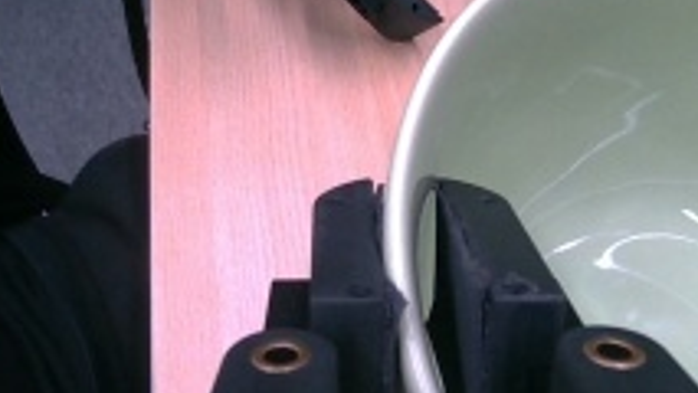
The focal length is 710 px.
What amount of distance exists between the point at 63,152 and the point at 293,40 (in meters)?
1.029

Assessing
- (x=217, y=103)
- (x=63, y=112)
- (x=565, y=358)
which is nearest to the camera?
(x=565, y=358)

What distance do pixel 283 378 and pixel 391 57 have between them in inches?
8.23

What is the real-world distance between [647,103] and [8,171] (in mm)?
365

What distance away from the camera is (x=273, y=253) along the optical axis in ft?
0.743

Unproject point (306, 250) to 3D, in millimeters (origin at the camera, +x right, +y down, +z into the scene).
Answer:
(-13, 17, 225)

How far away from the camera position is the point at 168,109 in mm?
267

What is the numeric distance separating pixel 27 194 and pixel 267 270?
0.799 feet

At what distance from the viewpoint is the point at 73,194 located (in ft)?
1.172

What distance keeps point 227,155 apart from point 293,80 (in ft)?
0.126

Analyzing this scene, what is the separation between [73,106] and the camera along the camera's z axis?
1247 millimetres

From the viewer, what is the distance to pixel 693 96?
0.480 feet

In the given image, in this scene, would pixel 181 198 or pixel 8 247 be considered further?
pixel 8 247

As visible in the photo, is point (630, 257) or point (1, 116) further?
point (1, 116)

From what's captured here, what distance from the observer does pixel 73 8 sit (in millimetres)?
1383

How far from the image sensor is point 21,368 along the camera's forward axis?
26.7cm

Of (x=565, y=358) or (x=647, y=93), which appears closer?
(x=565, y=358)

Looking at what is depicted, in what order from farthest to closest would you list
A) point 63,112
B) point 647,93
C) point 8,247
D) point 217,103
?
point 63,112 → point 8,247 → point 217,103 → point 647,93

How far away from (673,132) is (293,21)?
0.541 feet

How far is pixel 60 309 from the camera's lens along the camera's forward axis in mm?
294

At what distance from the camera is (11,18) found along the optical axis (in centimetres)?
140.2

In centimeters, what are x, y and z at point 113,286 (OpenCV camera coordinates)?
(-10.1, 3.9, 30.5)

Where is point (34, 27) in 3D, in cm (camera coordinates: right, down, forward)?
(-61.0, -32.7, 137.4)
